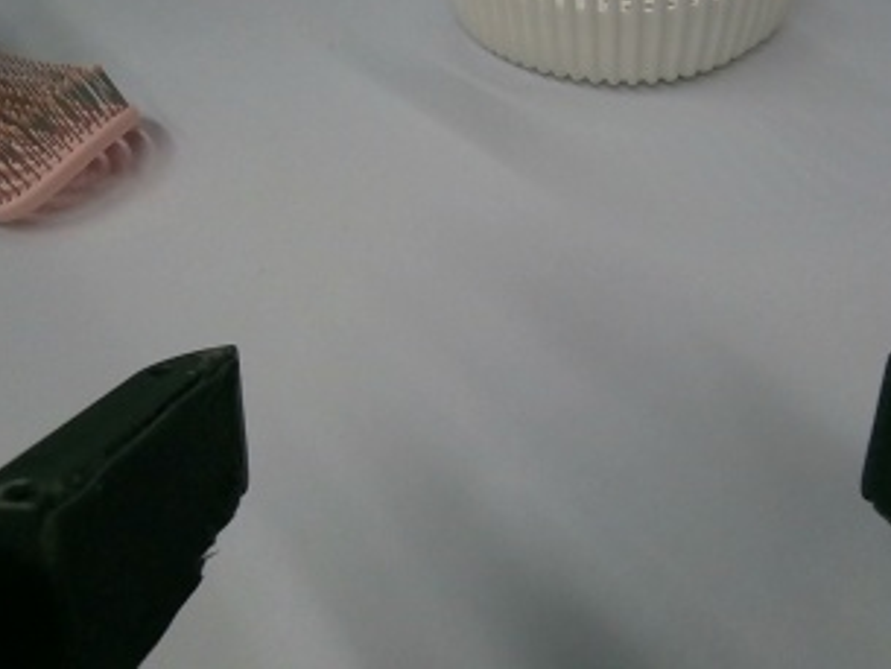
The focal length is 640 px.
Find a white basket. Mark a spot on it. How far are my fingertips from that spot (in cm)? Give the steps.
Where the fingertips would meet: pixel (540, 355), depth ≈ 11.2 cm
White basket: pixel (693, 16), depth ≈ 22.1 cm
Ahead = object depth - fingertip depth = 22.1 - 11.2 = 10.9 cm
Right of the fingertips ≈ 6.3 cm
Down from the fingertips ≈ -11.2 cm
Distance = √(ahead² + right² + down²) = √(10.9² + 6.3² + (-11.2)²) = 16.9 cm
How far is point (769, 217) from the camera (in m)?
0.197
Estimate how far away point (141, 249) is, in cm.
22.9
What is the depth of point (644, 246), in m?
0.197
